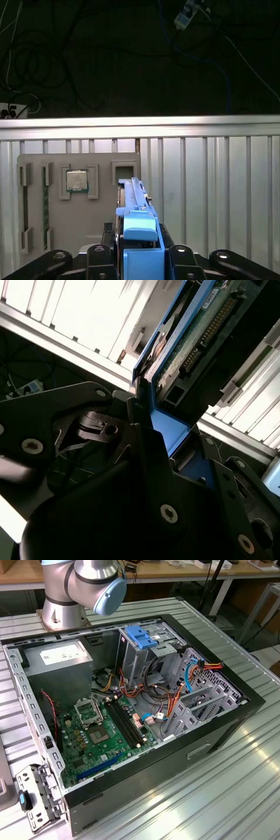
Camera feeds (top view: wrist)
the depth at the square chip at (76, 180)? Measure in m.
Approx. 0.371 meters.
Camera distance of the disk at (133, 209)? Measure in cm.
Approx. 14.5 centimeters.
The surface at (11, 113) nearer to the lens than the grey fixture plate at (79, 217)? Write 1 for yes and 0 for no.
0
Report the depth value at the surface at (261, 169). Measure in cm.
Approx. 42.9 centimeters.
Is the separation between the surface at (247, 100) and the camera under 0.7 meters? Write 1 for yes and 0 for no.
0
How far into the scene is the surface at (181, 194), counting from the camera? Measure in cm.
Approx. 41.3 centimeters.
